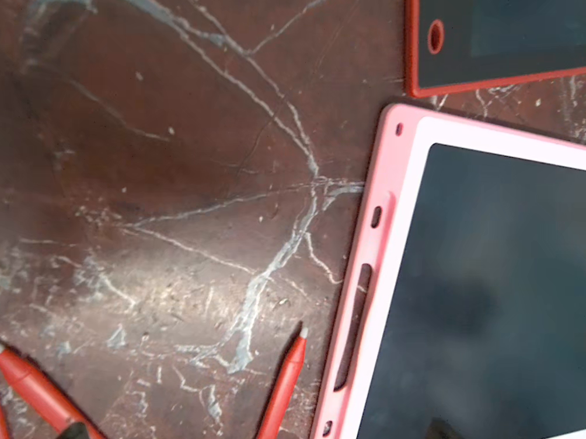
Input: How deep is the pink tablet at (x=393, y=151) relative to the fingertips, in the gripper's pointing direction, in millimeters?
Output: 88 mm
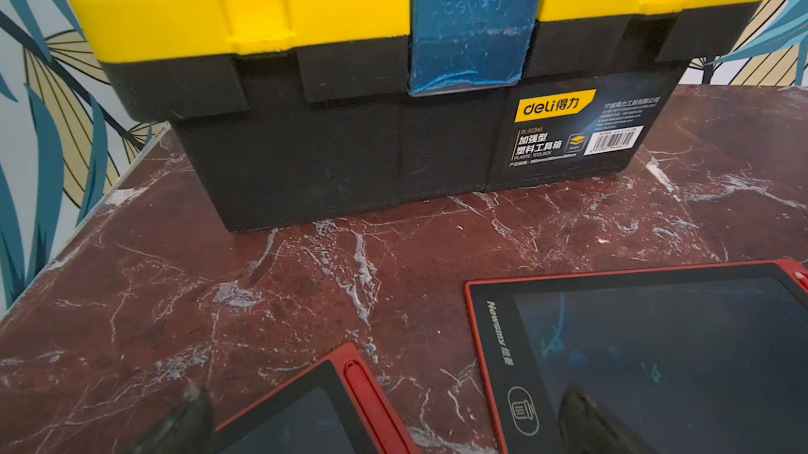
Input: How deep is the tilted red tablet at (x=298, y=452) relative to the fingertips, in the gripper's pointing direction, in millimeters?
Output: 33 mm
